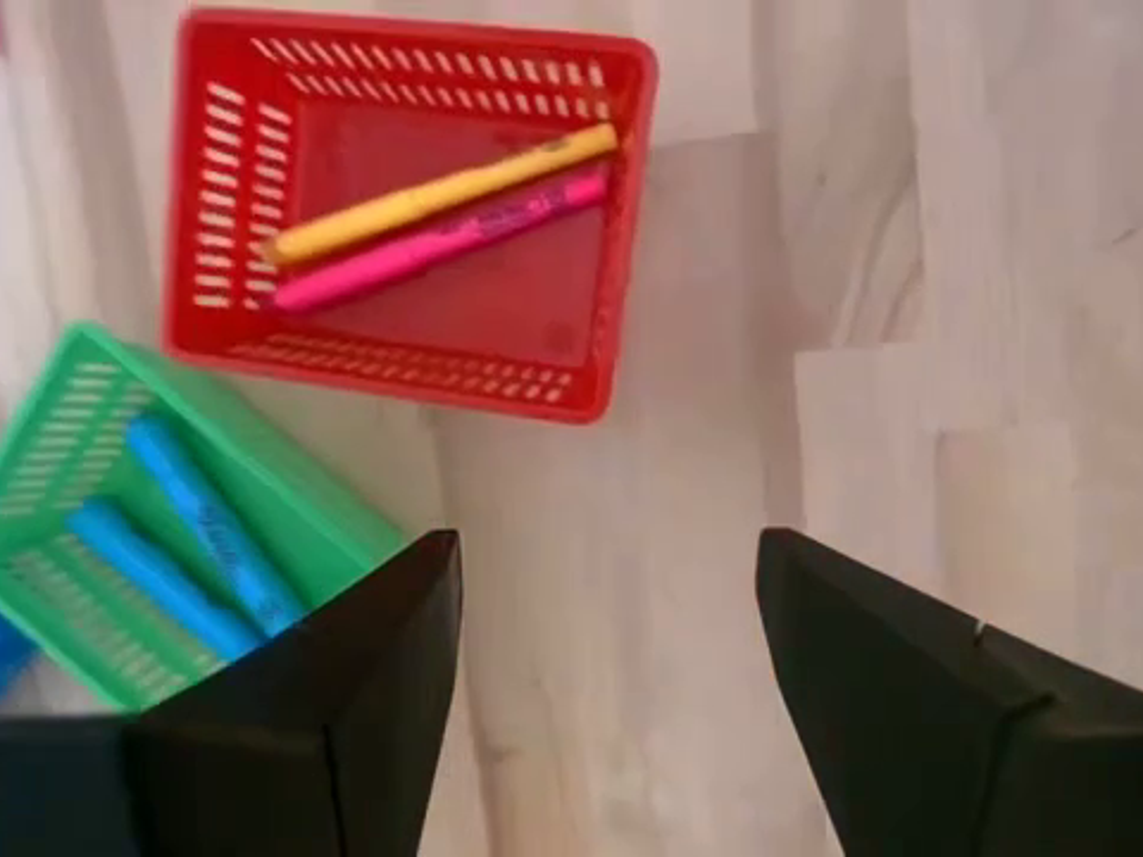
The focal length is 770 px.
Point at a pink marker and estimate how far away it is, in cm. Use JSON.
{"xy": [401, 258], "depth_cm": 28.2}
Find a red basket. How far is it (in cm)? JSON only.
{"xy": [336, 108], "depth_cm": 29.2}
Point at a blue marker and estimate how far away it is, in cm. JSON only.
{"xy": [263, 593], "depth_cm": 30.7}
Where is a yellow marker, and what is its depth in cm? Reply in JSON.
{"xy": [406, 205], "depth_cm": 27.8}
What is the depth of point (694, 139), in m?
0.27
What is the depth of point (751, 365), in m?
0.28
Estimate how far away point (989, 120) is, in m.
0.26
